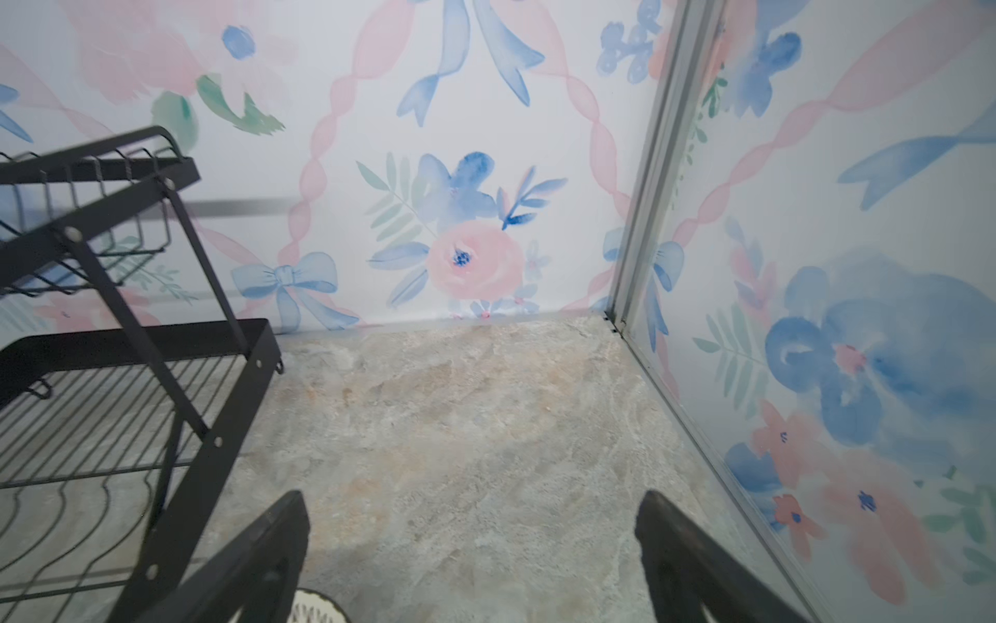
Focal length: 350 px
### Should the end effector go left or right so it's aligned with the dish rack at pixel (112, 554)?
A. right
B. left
B. left

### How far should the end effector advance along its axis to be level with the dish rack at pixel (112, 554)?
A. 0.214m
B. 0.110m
B. 0.110m

